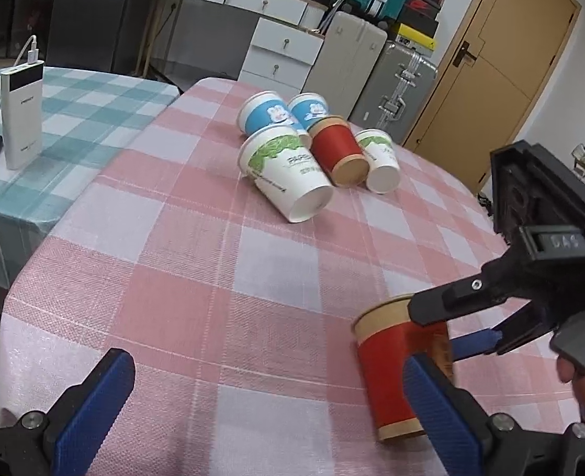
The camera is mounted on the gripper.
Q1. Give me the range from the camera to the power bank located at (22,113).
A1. Its depth is about 30.1 cm.

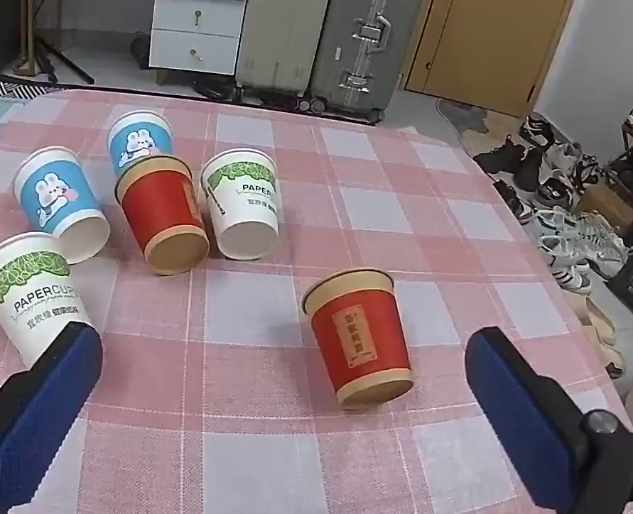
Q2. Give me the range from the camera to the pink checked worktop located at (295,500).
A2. Its depth is about 25.2 cm.

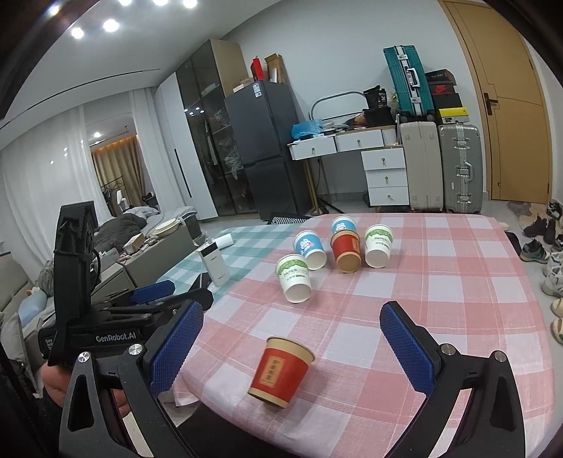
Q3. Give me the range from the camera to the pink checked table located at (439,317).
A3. Its depth is about 25.7 cm.

